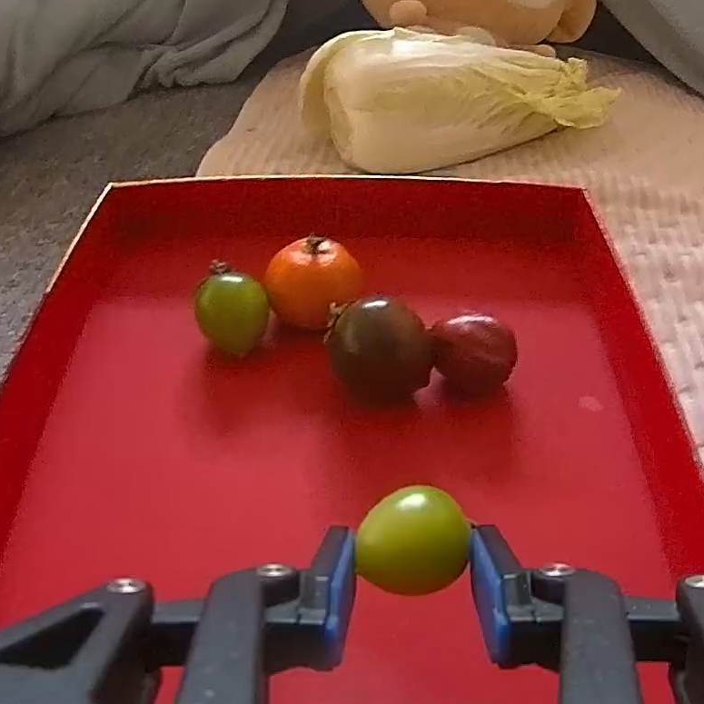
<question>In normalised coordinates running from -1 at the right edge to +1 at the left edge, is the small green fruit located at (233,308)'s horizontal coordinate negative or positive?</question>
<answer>positive</answer>
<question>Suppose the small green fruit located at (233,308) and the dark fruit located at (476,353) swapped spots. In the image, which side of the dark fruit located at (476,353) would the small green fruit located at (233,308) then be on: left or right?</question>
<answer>right</answer>
